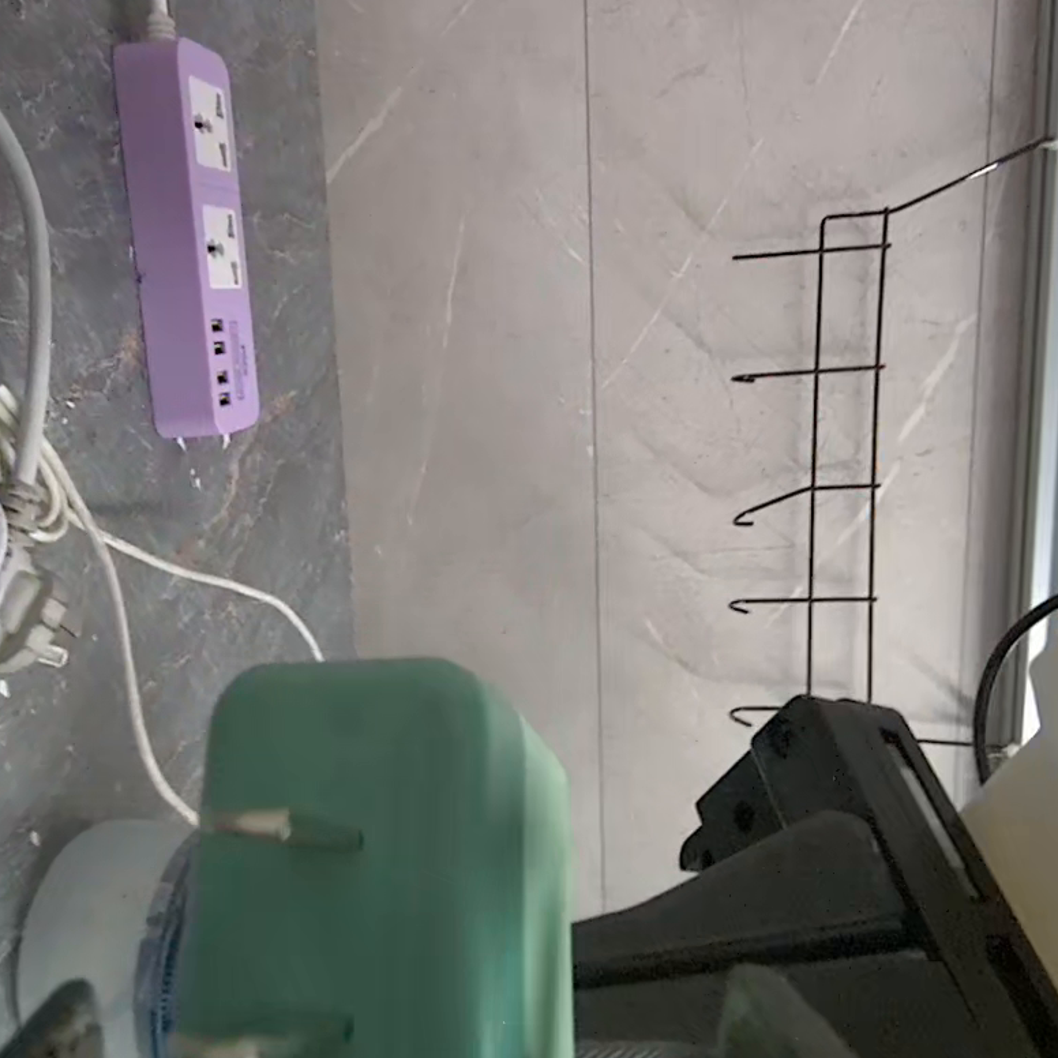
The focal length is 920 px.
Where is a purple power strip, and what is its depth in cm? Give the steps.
Position in the image: (177, 128)
Edges: (133, 243), (243, 230)
Size in the image = √((243 − 133)² + (243 − 230)²) = 111 px
True size ≈ 5.0 cm
Depth = focal length × true size ÷ size in the image = 920 × 5.0 ÷ 111 = 41.4 cm
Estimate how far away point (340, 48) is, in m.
0.673
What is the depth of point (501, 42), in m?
0.646
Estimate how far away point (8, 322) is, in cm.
32.2
